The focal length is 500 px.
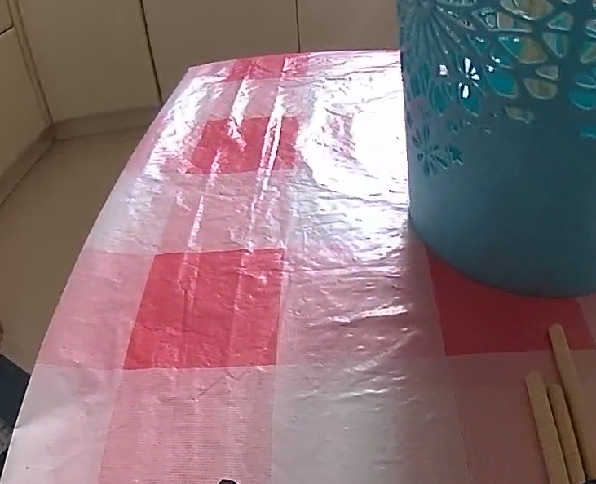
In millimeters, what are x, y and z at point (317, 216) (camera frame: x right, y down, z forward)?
(8, -11, 215)

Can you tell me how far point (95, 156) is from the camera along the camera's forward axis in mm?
1263

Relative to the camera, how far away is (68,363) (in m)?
0.166

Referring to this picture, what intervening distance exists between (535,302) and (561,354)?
0.026 metres

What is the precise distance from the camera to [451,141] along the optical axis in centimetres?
15.1

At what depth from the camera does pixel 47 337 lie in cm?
17.4

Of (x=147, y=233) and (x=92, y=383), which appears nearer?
(x=92, y=383)

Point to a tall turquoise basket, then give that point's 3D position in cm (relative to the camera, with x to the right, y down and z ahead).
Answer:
(574, 71), at (6.6, -4.7, 10.9)

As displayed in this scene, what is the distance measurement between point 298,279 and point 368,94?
6.41 inches

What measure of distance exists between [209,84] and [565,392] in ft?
0.946

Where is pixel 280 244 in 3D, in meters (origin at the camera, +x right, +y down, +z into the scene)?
(-0.007, 0.001, 0.203)

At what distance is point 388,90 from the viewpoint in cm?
30.6

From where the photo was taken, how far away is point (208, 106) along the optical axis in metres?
0.304

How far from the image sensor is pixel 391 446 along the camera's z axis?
13.1cm

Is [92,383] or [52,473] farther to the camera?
[92,383]

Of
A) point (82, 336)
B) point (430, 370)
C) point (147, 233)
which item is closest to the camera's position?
point (430, 370)

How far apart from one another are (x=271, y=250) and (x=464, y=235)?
7.5 centimetres

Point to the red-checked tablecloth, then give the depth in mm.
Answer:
[329,397], 147 mm

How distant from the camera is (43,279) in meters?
0.920
